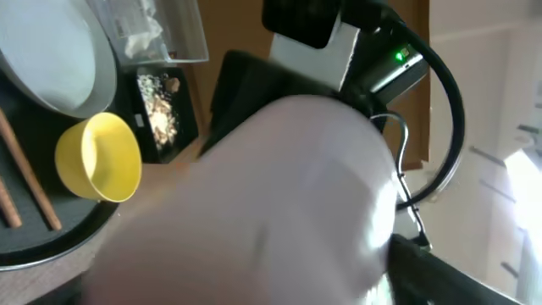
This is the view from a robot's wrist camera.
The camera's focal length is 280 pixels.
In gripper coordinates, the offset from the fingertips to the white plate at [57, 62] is 10.8 inches to the left, 0.9 inches up and 11.5 inches forward.
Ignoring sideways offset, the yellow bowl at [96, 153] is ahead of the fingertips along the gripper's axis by 11.2 inches.
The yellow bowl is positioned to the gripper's left.
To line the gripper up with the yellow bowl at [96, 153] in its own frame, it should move 10.0 inches to the left and 4.0 inches down.
